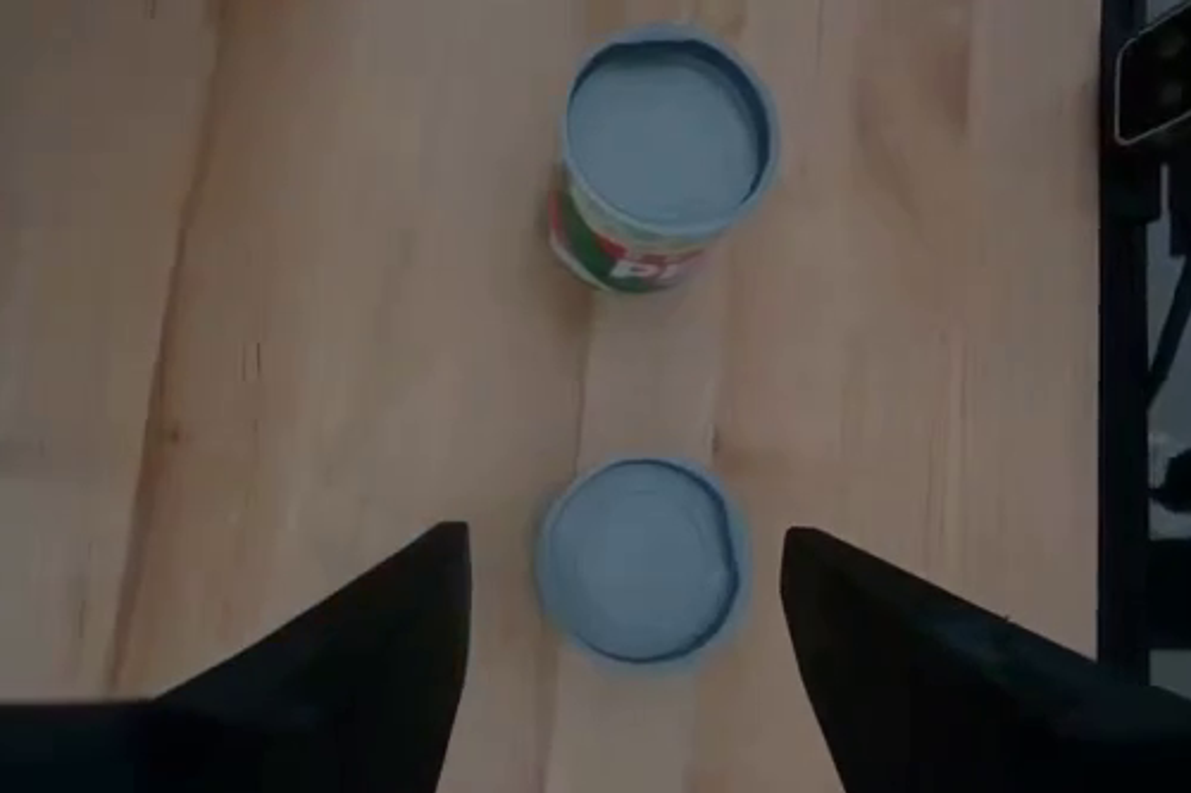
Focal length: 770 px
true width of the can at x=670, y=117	7.9 cm
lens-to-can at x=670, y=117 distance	22.4 cm
